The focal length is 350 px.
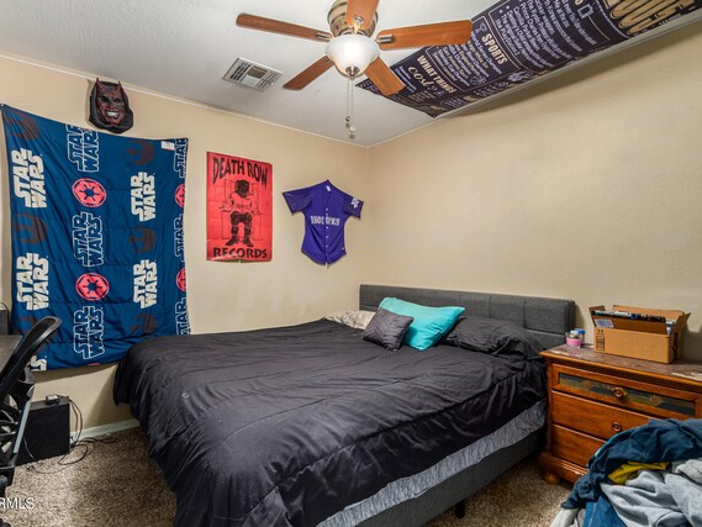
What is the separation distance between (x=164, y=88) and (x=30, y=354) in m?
2.35

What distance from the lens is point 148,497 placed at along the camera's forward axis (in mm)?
1916

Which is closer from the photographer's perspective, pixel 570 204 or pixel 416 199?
pixel 570 204

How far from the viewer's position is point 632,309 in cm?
222

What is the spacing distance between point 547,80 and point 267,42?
2.03m

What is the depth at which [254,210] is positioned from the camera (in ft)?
11.1

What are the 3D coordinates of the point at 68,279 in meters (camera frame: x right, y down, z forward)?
(-2.02, 0.11, 2.48)

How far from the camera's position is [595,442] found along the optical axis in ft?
6.35

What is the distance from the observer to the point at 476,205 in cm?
309

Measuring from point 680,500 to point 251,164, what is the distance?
3.39 m

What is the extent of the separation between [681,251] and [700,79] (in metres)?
0.97

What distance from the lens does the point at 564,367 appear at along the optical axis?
208 centimetres

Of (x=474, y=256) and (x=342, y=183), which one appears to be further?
(x=342, y=183)

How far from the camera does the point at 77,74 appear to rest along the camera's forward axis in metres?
2.55

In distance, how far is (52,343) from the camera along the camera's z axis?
241 cm

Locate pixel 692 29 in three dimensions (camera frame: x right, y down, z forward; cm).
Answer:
(194, -133, 206)

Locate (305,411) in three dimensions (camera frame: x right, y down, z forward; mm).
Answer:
(-183, 591, 1410)

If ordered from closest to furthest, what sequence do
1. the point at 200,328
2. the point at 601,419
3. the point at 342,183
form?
the point at 601,419, the point at 200,328, the point at 342,183

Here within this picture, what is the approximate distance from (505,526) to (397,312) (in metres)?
1.52

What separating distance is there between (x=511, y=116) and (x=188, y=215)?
280 centimetres

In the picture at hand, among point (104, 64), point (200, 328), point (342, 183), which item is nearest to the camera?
point (104, 64)

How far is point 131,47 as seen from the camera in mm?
2274

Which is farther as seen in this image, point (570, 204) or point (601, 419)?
point (570, 204)
